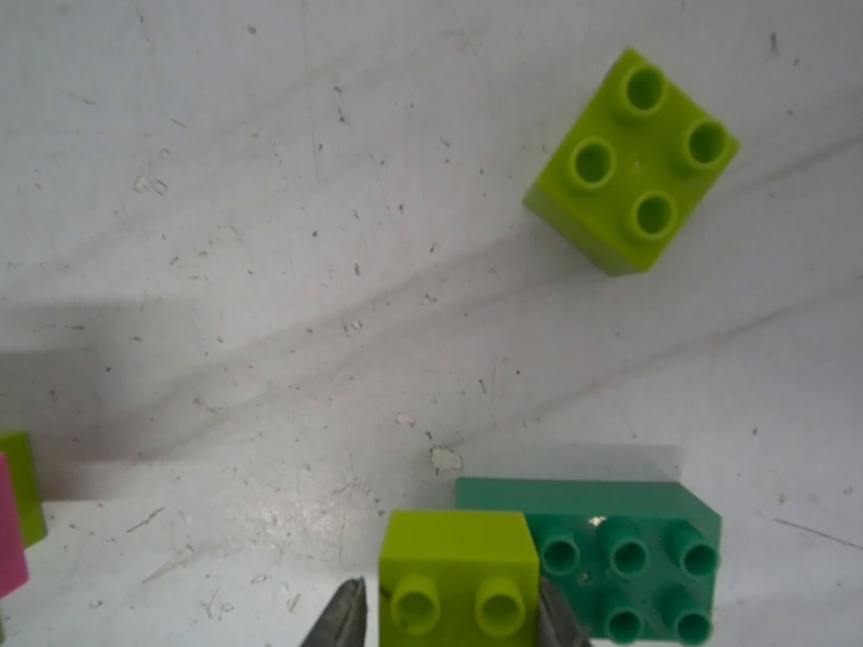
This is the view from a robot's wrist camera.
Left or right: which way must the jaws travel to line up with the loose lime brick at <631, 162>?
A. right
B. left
A.
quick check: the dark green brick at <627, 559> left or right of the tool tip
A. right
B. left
A.
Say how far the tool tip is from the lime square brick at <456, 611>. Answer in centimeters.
1.7 cm
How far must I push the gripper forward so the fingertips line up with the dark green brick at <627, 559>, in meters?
0.005 m
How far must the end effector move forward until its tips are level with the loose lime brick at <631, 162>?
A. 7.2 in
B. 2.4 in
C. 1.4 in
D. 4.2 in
C.
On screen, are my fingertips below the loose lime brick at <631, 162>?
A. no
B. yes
B.
